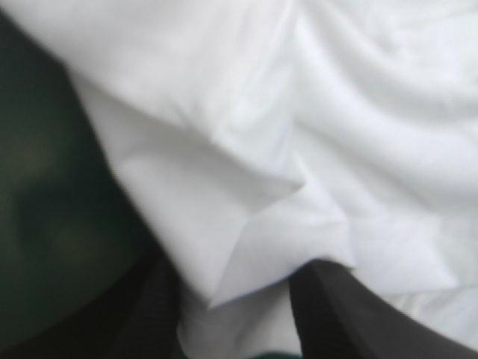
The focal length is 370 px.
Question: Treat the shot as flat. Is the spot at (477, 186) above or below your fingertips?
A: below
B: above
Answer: B

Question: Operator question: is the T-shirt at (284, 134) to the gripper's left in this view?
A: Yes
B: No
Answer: B

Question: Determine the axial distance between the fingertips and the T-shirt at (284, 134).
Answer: 0.006m.

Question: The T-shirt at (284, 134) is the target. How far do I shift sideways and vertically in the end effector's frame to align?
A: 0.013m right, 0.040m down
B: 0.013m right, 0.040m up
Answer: B

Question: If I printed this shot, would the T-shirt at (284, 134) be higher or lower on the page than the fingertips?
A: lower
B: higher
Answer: B

